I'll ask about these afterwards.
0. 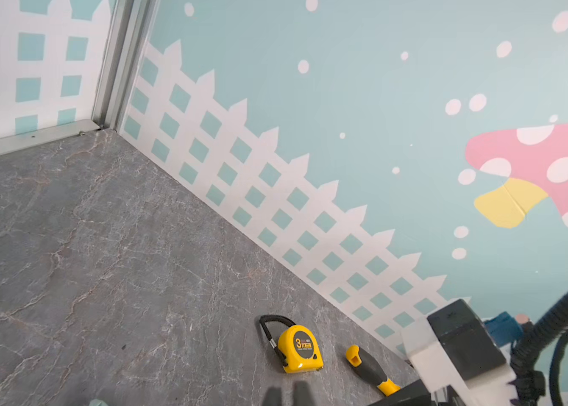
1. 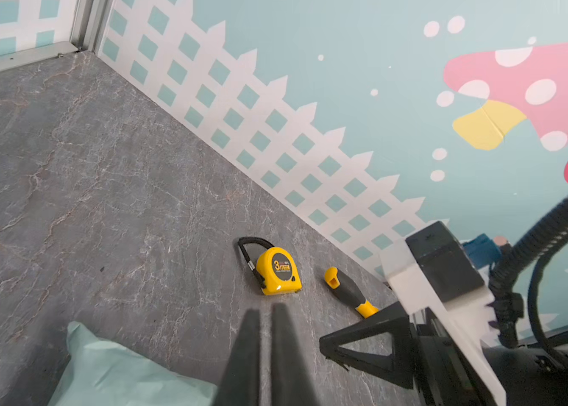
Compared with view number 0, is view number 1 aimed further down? Yes
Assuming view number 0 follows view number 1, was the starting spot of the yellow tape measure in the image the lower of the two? No
